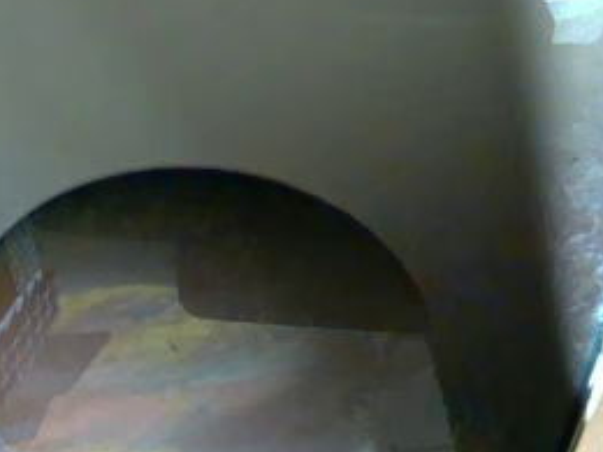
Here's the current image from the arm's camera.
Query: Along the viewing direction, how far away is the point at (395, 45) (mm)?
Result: 65mm
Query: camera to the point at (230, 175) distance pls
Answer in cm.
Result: 6.9cm
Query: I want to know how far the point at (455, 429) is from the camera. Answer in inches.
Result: 3.4in
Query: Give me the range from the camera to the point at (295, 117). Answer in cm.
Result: 6.7cm
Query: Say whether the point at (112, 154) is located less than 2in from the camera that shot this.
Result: no
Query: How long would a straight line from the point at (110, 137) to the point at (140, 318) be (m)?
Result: 0.021m
